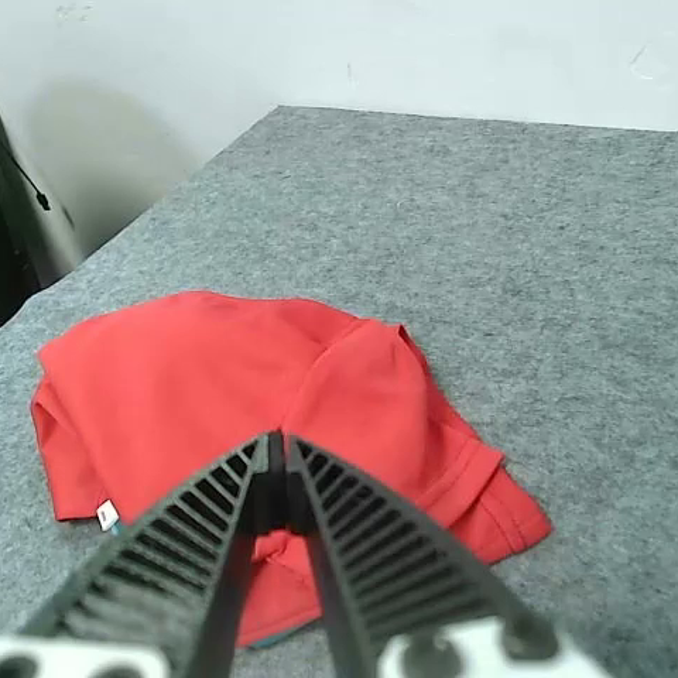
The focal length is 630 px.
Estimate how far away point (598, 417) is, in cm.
29.1
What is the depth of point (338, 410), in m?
0.272
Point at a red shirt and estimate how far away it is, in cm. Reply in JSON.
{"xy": [160, 384], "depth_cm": 29.3}
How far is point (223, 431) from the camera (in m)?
0.277
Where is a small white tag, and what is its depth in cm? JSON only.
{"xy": [106, 514], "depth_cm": 28.7}
